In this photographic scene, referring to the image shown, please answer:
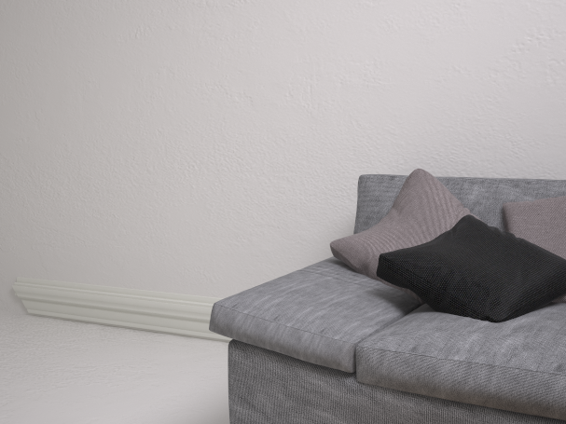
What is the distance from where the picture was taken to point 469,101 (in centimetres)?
294

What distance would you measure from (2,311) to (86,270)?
2.12 feet

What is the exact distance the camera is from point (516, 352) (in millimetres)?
1862

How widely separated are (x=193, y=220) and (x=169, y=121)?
45 centimetres

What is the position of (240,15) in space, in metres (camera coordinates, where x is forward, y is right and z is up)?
(3.35, -0.18, 0.80)

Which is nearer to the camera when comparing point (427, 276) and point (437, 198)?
point (427, 276)

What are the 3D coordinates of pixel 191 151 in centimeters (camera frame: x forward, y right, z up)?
(355, -40, 26)

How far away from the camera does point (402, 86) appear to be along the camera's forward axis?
10.0ft

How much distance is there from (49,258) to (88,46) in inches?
42.1

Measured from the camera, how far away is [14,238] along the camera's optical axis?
4.17m

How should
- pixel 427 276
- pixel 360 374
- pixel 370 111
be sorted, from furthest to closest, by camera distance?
pixel 370 111
pixel 427 276
pixel 360 374

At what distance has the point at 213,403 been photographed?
9.39 ft

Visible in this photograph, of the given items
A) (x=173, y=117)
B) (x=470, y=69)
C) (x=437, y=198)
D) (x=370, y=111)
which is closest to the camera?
(x=437, y=198)

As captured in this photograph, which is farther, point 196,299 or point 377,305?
point 196,299

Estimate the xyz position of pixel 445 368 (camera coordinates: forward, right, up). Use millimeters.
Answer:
(1876, 364, -352)

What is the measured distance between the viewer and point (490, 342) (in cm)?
192

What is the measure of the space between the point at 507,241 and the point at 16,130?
8.75ft

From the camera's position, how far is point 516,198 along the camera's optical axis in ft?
8.44

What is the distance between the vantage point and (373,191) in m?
2.82

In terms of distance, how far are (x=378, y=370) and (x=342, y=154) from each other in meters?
1.39

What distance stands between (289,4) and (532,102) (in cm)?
102

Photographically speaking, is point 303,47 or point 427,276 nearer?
point 427,276

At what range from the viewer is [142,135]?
3675 mm
